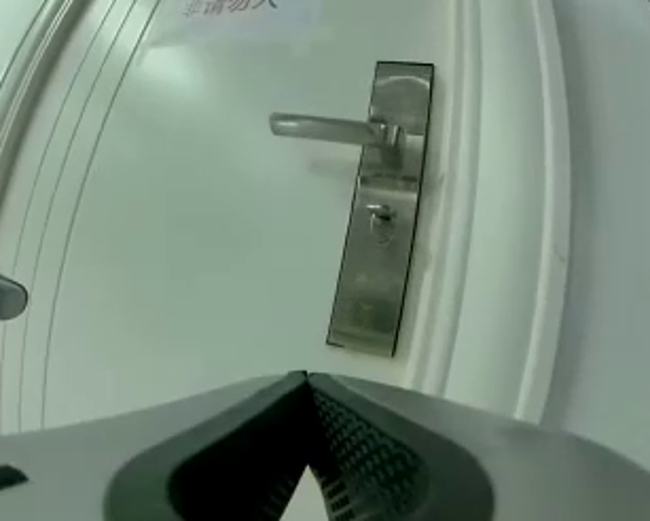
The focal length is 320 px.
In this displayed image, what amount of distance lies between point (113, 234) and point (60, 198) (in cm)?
16.4

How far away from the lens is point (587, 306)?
263 mm

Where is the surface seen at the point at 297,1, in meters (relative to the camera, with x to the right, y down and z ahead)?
(-0.039, -0.393, 0.394)

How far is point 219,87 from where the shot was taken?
401mm

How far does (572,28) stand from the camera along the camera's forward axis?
0.922 ft

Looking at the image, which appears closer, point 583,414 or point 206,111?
point 583,414

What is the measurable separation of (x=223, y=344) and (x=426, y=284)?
23.6 centimetres

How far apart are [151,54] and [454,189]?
53.1 cm

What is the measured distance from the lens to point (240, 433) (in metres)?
0.08

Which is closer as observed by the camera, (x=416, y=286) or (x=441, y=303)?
(x=441, y=303)

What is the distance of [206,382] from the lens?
0.36 metres

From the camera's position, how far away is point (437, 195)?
1.065 ft

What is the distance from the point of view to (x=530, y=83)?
0.27m

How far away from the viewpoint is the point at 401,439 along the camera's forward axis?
0.07 meters

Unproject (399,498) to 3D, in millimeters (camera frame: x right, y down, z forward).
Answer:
(18, 58, 69)

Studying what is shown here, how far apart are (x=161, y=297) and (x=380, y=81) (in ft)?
1.27

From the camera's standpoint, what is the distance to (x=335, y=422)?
0.09 meters

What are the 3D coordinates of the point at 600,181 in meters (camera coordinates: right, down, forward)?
(0.287, -0.075, 0.269)

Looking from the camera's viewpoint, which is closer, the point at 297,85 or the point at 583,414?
the point at 583,414

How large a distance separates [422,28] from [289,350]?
1.441 ft

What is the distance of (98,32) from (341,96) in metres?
0.58
